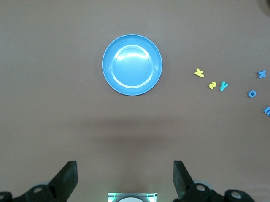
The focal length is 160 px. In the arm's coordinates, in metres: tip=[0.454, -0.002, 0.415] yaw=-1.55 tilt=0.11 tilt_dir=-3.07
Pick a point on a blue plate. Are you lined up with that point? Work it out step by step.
Blue plate: at (131, 64)
Going straight down, the gripper lands at: (132, 96)
Gap right in the image ≈ -0.001 m
Gap up in the image ≈ 0.113 m
Image right, in the arm's axes = (cos(yaw), sin(yaw)) = (cos(-1.55), sin(-1.55)) = (0.021, -1.000)
Image up, in the arm's axes = (-sin(yaw), cos(yaw)) = (1.000, 0.021)
Move = gap right × image right + gap up × image up = -0.001 × (0.021, -1.000) + 0.113 × (1.000, 0.021) = (0.113, 0.003) m
Target = tip + move = (0.454, -0.002) + (0.113, 0.003) = (0.567, 0.001) m
Length of the move = √(0.113² + 0.003²) = 0.113 m
Lined up (within 0.02 m)? 0.113 ≥ 0.02, so no
